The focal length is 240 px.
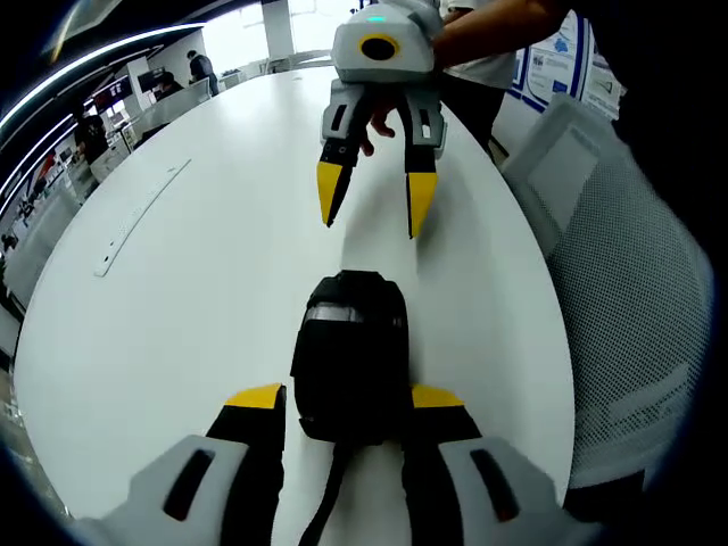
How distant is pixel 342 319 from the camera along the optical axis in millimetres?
78

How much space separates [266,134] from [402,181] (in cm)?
30.4

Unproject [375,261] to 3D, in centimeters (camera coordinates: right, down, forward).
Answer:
(1.8, -1.3, 20.4)

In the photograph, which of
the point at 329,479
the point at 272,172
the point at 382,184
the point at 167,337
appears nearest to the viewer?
the point at 329,479

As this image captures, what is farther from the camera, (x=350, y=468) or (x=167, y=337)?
(x=167, y=337)

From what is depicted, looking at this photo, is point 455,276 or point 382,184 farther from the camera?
point 382,184

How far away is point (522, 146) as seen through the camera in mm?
273

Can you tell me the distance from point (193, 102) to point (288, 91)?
1.586 meters

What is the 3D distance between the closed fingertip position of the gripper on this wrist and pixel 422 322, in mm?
77

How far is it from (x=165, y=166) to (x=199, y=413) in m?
0.530

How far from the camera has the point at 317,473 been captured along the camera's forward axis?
0.368 feet

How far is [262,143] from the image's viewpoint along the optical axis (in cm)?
36.2

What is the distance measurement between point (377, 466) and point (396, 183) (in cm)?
28.1

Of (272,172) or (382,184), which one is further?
(272,172)

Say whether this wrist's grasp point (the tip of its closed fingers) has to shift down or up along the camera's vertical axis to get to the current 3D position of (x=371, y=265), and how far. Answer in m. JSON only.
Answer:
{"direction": "up", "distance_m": 0.068}

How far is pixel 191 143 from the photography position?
1.419 ft

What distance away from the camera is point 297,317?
176mm

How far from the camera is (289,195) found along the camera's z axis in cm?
26.2

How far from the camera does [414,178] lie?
157 millimetres

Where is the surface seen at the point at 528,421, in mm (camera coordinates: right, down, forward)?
(130, 109, 120)

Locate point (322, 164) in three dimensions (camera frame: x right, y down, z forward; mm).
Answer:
(-25, -86, 169)

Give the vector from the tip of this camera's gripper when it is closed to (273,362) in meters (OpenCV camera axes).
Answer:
(-0.061, 0.002, 0.040)

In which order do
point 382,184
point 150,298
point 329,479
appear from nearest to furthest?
point 329,479 → point 150,298 → point 382,184

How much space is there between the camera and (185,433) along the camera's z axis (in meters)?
0.118

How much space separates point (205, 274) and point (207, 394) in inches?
4.49

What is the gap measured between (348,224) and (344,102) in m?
0.116

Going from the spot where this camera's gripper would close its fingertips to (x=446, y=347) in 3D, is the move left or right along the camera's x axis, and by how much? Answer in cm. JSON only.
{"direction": "right", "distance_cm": 6.3}
